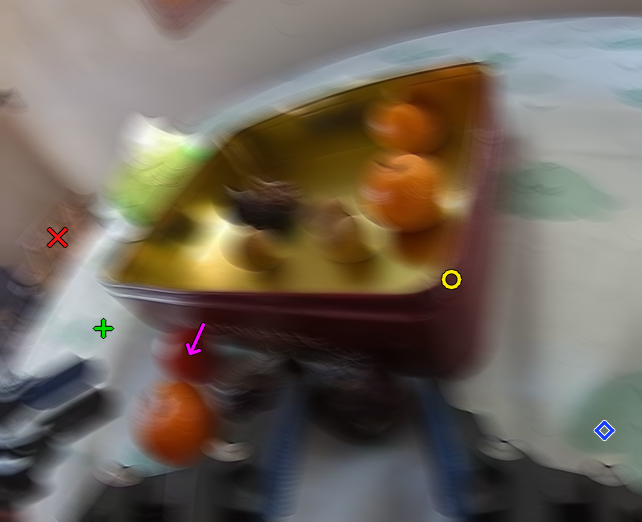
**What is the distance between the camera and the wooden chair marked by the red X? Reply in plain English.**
That's 1160mm.

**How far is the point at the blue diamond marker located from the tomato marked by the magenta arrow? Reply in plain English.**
roughly 183mm

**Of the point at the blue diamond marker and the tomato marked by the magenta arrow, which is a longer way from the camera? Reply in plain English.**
The tomato marked by the magenta arrow is the farther one.

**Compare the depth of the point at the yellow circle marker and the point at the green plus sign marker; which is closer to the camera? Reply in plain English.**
That's the point at the yellow circle marker.

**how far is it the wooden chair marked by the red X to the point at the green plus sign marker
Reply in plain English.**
Close to 1192mm.

